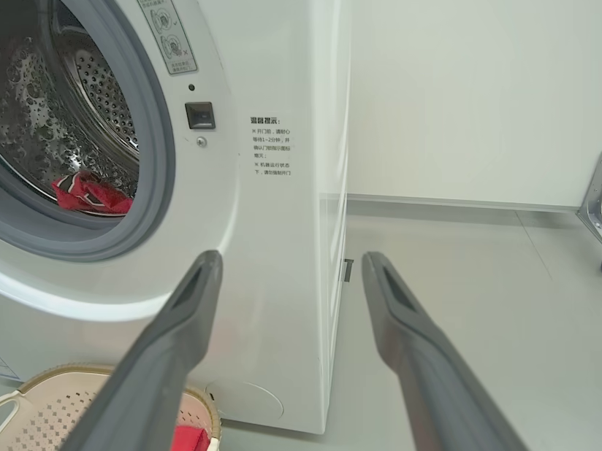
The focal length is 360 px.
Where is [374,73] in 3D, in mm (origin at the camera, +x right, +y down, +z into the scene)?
(165, -349, 880)

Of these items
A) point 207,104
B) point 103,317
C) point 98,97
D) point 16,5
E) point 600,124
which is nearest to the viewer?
point 207,104

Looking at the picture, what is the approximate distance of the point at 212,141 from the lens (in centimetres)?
29.3

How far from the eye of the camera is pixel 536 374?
0.595 meters

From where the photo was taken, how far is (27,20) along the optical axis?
22.43 inches

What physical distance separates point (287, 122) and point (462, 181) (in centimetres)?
83.3

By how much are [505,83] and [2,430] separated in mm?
1089

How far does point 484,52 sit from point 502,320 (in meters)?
0.565

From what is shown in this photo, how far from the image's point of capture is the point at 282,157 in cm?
27.3

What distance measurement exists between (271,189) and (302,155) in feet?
0.122

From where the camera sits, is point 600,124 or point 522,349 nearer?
point 522,349

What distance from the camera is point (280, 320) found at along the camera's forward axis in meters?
0.361

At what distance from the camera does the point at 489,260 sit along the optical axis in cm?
88.4

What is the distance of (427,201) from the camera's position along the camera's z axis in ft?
3.376

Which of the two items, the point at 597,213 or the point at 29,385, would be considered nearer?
the point at 29,385

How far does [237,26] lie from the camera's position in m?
0.236

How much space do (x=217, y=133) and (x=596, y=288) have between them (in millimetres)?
875

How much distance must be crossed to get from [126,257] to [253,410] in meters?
0.268

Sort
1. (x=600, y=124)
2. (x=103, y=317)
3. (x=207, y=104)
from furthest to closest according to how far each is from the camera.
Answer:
(x=600, y=124)
(x=103, y=317)
(x=207, y=104)

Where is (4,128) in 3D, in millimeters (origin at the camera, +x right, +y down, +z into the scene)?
(-458, -151, 531)

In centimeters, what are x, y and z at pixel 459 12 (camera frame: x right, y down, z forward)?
(32.2, -43.4, 79.4)

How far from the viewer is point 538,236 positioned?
0.969 m
